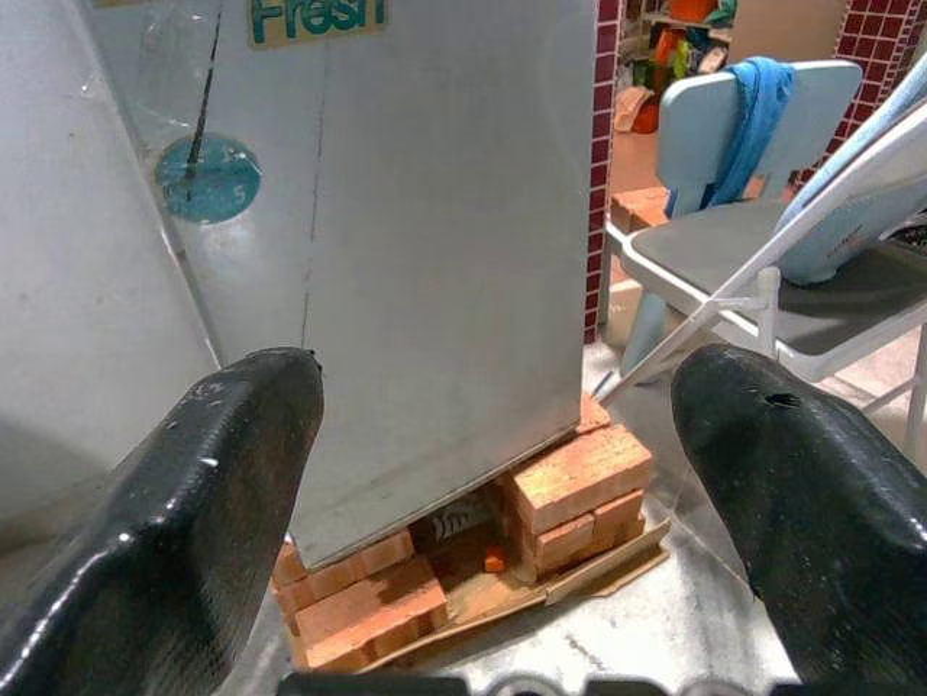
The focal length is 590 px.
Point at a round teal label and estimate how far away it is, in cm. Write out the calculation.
Position in the image: (207, 189)
Opposite edges: (207, 134), (207, 222)
Apparent size = 222 - 134 = 88 px
Actual size ~ 6.9 cm
Distance from the camera = focal length * actual size / apparent size = 590 * 6.9 / 88 = 46.3 cm
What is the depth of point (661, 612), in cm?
89.5
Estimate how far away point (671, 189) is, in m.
1.058
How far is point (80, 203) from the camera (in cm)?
86.5
